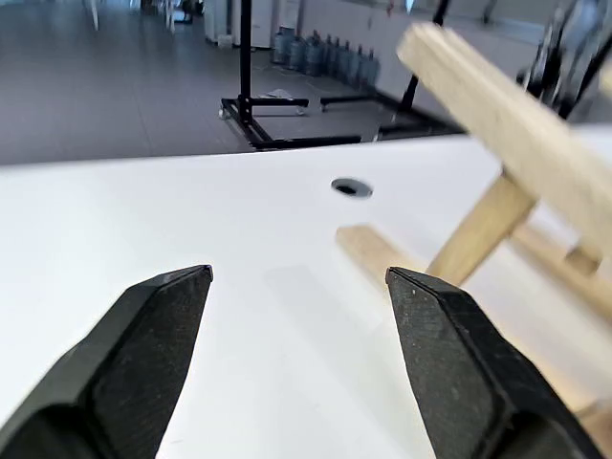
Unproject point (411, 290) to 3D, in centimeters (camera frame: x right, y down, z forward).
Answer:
(2.9, 1.1, 8.2)

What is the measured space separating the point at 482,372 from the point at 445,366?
0.035 feet

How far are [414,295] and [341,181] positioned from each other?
0.39 metres

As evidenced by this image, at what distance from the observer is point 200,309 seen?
9.5 cm

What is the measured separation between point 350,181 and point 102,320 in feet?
1.40

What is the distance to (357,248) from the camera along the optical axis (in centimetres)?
31.4

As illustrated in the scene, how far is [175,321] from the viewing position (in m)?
0.08

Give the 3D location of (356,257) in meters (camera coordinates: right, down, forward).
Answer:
(0.053, 0.009, 0.309)

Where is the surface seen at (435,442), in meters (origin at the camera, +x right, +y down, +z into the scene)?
(0.030, 0.045, 0.068)

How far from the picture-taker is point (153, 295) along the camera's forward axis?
0.225ft

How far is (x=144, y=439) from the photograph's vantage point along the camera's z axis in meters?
0.06

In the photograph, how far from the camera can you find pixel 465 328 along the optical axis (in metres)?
0.06

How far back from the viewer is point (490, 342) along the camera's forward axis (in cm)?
5.8

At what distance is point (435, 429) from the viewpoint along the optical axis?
6.7 cm

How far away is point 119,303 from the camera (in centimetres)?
6.6
